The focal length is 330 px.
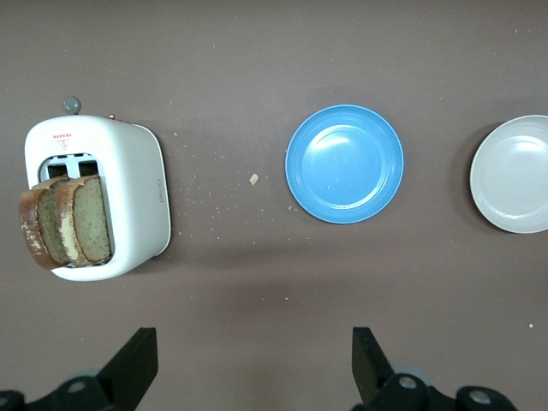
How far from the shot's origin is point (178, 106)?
0.57 meters

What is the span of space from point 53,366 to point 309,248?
1.808 ft

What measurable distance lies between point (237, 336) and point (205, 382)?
0.376ft

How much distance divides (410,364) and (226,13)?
713 mm

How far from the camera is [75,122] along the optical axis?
423 mm

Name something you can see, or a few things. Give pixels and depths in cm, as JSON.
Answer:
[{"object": "toaster", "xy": [141, 193], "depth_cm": 47.9}]

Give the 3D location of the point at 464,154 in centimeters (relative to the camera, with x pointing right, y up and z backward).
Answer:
(32.7, 9.5, -57.4)

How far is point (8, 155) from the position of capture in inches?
23.32

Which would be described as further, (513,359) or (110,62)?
(513,359)

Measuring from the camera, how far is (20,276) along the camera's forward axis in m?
0.62

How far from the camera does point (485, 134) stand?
0.57 metres

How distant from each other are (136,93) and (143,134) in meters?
0.10

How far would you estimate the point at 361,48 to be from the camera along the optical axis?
0.56 m

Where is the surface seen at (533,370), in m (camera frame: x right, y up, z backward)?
(0.480, -0.302, -0.618)

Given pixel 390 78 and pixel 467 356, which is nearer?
pixel 390 78

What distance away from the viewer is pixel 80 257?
0.38 meters

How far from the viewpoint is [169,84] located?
57.1cm
